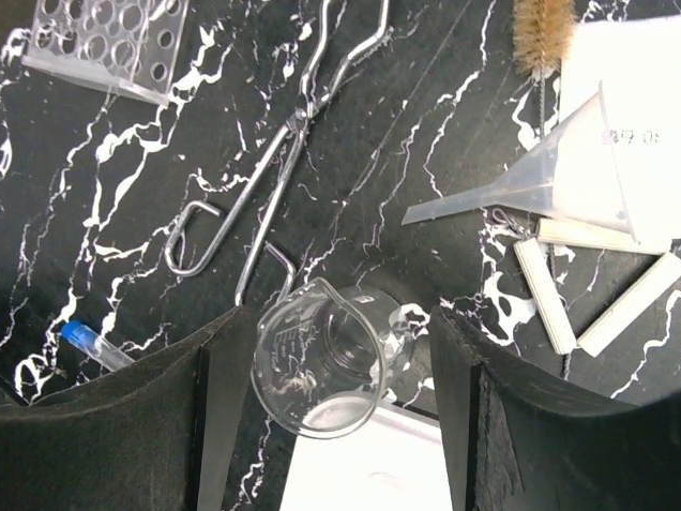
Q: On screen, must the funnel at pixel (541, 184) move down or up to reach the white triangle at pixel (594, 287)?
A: Down.
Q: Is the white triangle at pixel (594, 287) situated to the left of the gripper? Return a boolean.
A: False
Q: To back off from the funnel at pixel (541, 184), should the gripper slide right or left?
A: Left.
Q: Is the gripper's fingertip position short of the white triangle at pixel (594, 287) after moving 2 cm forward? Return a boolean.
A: True
